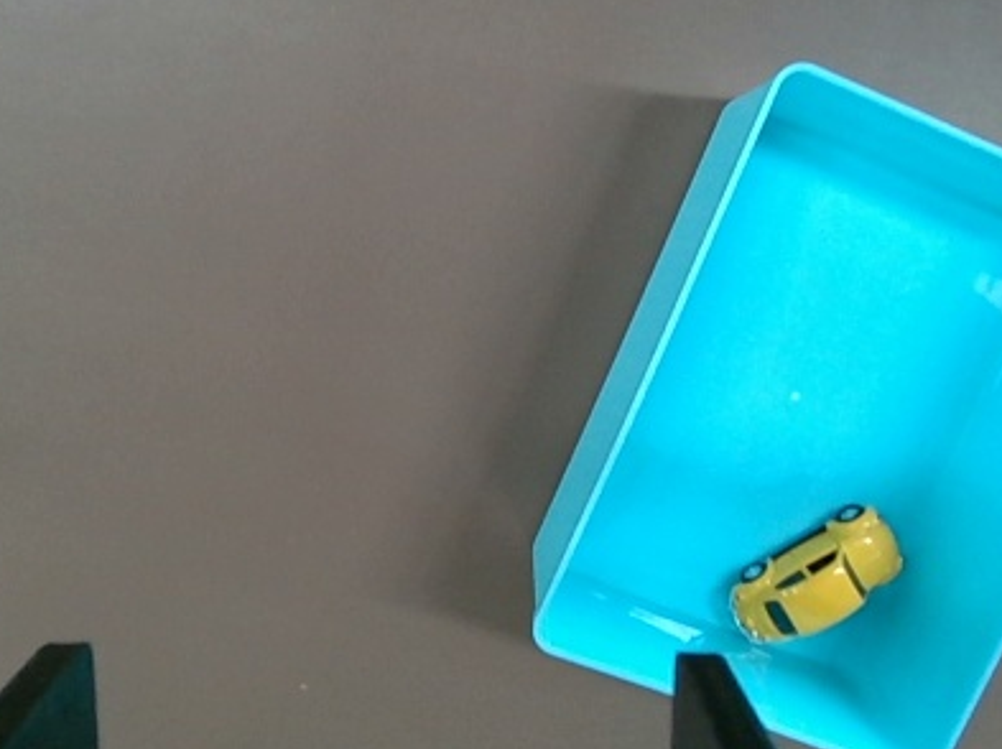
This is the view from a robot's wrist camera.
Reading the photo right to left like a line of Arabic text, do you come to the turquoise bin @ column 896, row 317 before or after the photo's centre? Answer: before
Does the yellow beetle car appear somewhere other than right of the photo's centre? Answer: no
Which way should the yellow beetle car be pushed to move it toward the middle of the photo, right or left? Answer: left
